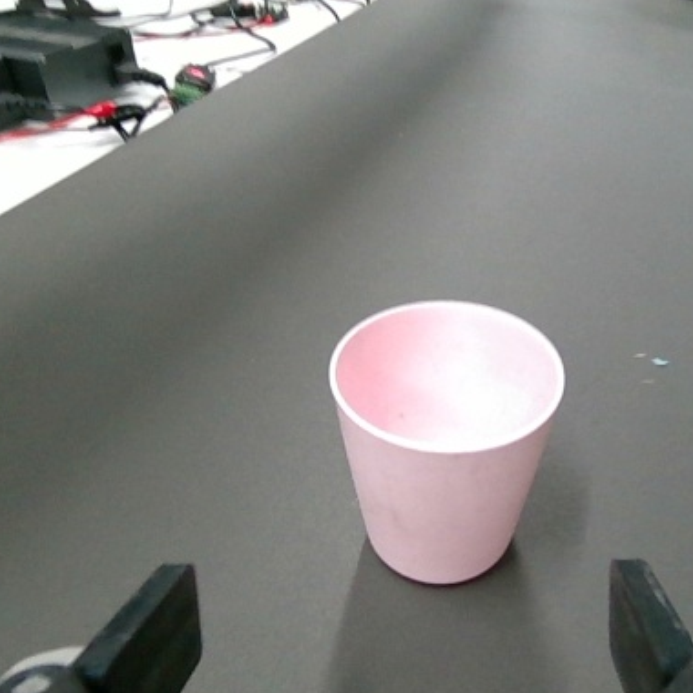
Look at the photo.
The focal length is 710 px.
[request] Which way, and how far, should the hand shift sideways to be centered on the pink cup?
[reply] Right: 0.9 centimetres
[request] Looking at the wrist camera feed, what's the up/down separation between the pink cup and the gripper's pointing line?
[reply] Up: 3.5 centimetres
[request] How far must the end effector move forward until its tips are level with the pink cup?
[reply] 11.1 centimetres
